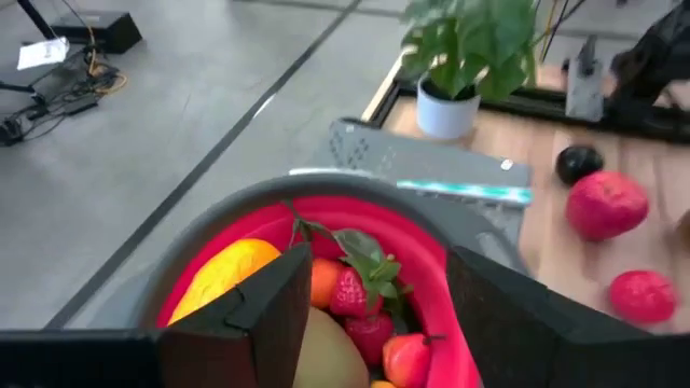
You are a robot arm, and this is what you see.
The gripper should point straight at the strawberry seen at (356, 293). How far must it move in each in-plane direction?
Correction is 0.005 m left and 0.077 m down.
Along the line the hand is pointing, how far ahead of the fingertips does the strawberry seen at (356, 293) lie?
0.090 m.
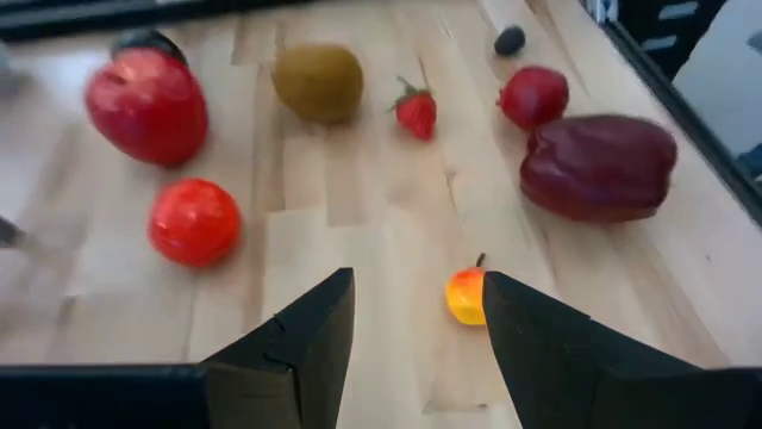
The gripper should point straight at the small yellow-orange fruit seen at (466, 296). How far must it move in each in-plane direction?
Correction is 0.033 m right and 0.055 m down.
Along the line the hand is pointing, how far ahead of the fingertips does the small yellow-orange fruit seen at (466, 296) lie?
0.084 m.
